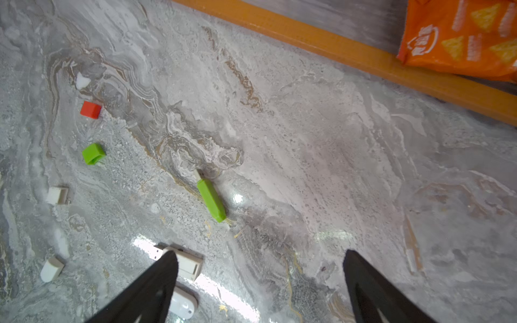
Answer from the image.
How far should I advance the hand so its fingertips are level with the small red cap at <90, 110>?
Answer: 147 millimetres
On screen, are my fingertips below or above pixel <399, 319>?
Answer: Above
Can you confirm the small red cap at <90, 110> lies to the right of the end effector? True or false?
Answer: False
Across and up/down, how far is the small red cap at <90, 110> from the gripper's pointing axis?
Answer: Left 198 millimetres and up 40 millimetres
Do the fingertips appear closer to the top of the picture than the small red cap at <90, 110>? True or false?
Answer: False
